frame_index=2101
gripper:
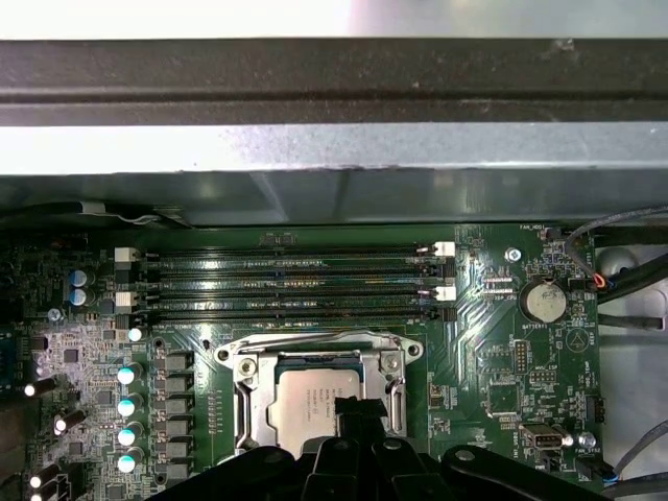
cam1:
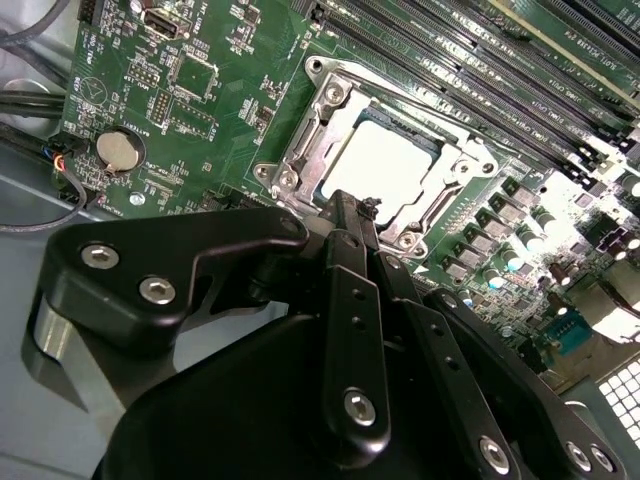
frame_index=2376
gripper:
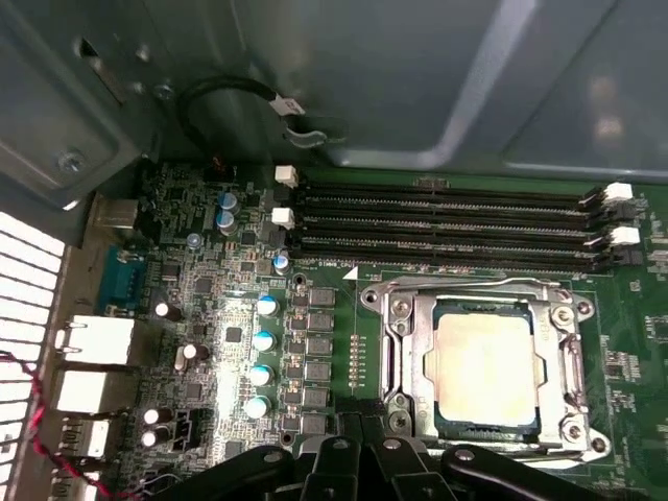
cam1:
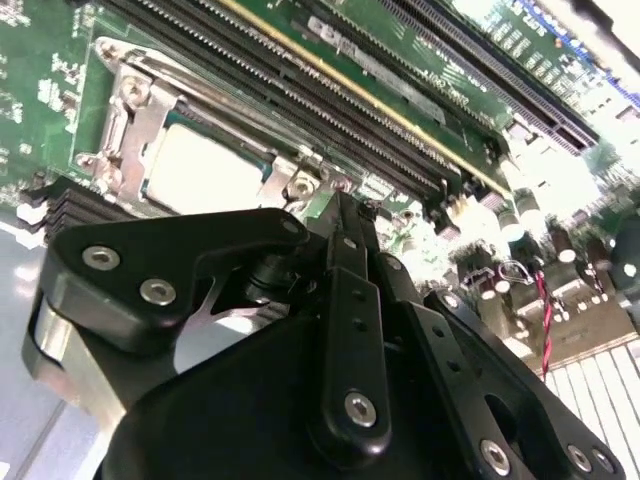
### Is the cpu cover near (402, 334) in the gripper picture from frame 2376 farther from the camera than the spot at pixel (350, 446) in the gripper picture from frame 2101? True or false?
true

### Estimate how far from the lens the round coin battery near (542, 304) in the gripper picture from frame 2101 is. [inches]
8.0 inches

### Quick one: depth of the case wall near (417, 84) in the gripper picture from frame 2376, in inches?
5.9 inches

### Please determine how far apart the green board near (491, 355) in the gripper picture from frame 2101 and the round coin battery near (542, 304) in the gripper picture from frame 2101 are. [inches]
1.4 inches

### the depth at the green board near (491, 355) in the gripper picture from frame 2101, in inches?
8.2 inches

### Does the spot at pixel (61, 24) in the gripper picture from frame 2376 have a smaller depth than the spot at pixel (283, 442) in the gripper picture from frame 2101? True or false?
true

